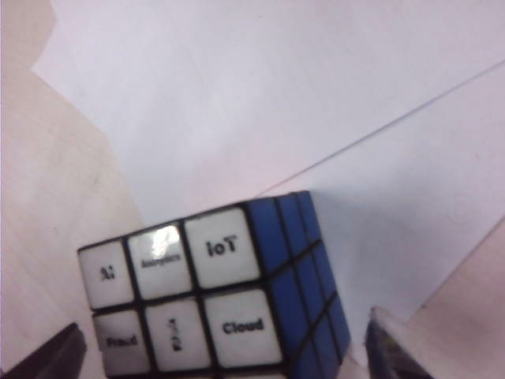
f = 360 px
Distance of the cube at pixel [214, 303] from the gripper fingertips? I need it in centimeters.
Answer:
~1.3 centimeters
